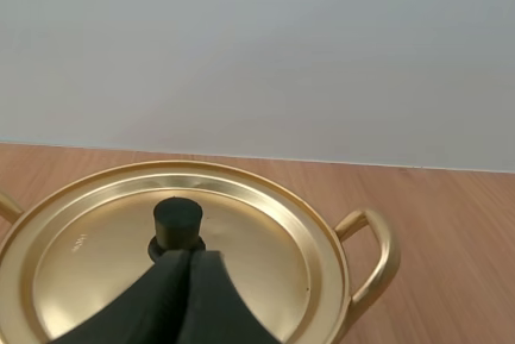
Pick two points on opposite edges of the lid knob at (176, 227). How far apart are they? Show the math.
Real size ≈ 2.0 cm
Opposite edges: (154, 229), (199, 226)
Size in the image = √((199 − 154)² + (229 − 226)²) = 45 px
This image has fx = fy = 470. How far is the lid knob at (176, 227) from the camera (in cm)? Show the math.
Depth = focal length × real size ÷ size in the image = 470 × 2.0 ÷ 45 = 20.9 cm
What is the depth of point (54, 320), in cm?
18.9
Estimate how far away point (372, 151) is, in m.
0.455
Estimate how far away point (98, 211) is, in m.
0.255
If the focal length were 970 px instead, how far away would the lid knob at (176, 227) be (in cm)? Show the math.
Depth = focal length × real size ÷ size in the image = 970 × 2.0 ÷ 45 = 43.1 cm
